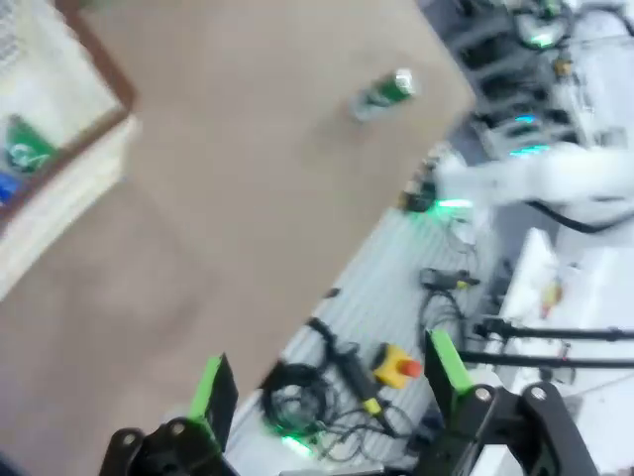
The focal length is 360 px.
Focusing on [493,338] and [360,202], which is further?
[493,338]

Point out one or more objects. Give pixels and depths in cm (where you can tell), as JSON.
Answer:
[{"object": "blue can", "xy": [7, 189]}, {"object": "green can", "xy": [26, 154], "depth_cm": 32.0}]

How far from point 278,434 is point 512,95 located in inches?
82.89

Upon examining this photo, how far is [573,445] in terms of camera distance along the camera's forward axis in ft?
0.229

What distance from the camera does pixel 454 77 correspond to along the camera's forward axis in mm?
999

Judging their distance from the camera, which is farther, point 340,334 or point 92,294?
point 340,334

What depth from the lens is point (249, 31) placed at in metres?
0.556

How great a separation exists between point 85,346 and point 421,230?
801mm

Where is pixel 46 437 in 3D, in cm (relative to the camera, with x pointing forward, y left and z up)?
(30.0, 31.7, -22.9)

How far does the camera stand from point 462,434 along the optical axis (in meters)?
0.083

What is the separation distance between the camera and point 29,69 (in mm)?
319

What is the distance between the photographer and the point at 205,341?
18.14 inches

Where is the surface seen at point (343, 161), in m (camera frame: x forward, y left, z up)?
(0.668, -0.060, 0.160)

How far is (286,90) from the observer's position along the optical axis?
1.960 ft

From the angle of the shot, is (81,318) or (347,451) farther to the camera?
(347,451)

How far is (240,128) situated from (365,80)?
0.367 meters

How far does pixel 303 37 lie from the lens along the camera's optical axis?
2.091 ft

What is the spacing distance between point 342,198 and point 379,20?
1.780 ft
